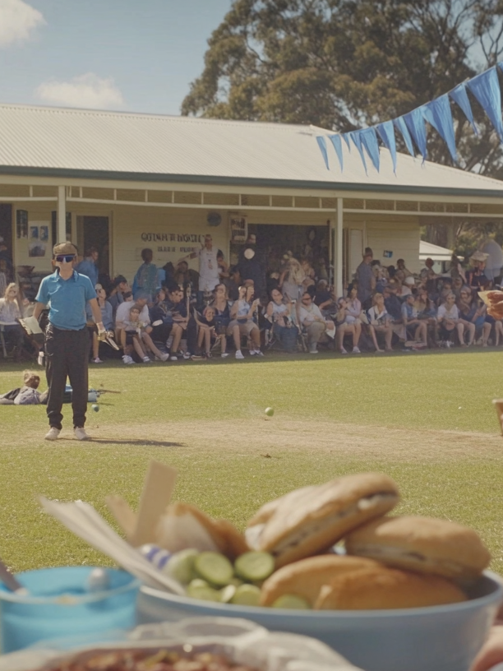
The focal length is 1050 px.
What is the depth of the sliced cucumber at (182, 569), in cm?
186.5
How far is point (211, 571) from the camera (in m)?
1.854
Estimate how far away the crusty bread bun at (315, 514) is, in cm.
189.4
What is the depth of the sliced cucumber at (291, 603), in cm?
173.8
